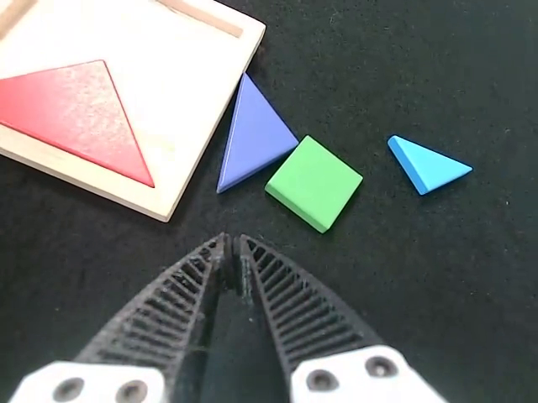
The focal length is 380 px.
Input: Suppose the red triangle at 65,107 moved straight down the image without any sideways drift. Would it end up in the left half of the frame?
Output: yes
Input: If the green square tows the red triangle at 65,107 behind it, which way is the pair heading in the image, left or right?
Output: right
